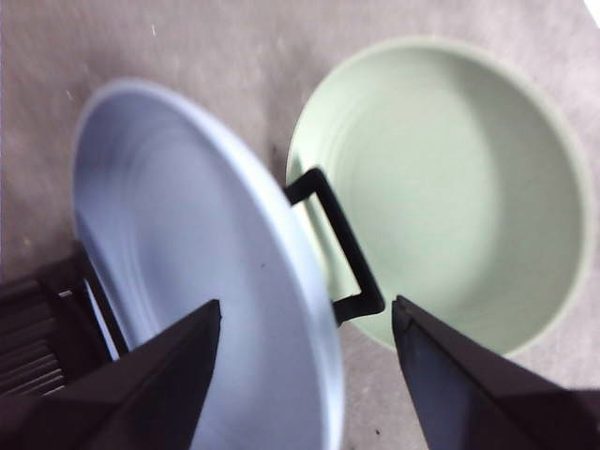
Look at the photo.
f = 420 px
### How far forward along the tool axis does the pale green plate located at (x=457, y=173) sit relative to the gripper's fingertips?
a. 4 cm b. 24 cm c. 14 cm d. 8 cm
c. 14 cm

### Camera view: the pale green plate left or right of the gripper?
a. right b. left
a. right

